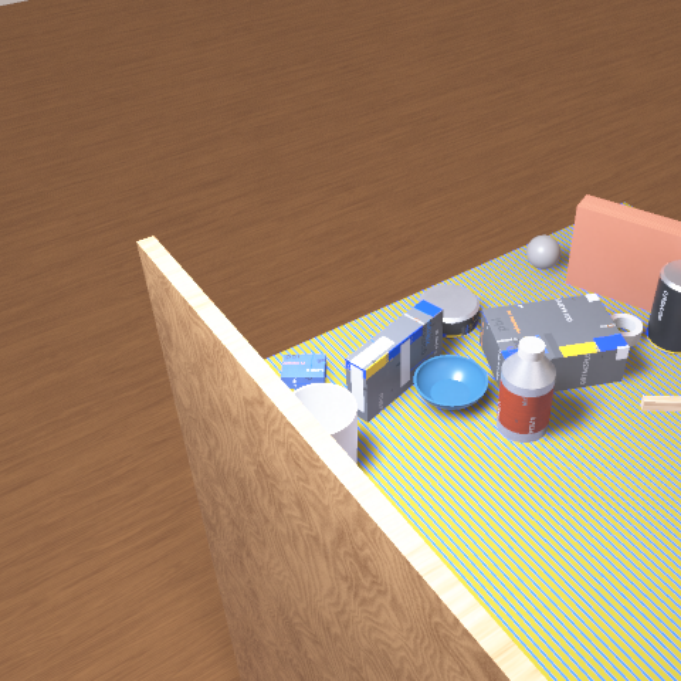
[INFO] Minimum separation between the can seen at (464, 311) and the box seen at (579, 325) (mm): 21
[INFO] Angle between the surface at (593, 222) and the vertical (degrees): 0
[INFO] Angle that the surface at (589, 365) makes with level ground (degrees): 90
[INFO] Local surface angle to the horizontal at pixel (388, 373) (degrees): 90
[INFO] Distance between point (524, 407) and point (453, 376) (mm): 140
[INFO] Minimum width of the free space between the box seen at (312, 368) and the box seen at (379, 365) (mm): 50
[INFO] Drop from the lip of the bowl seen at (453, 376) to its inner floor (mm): 23
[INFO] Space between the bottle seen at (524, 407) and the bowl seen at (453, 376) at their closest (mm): 21
